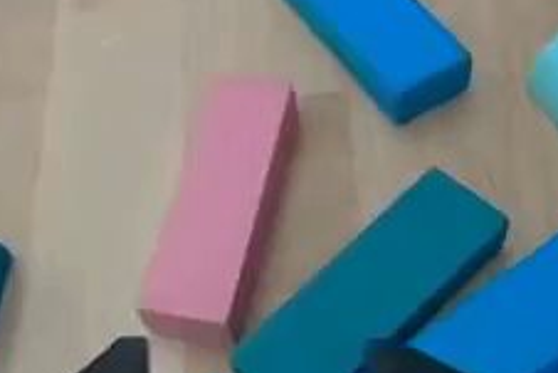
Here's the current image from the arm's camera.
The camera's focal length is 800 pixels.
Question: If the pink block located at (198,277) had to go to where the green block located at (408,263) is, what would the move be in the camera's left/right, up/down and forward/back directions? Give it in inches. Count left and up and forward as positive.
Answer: -2.0, +0.2, -0.4

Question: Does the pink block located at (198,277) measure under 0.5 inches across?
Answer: No

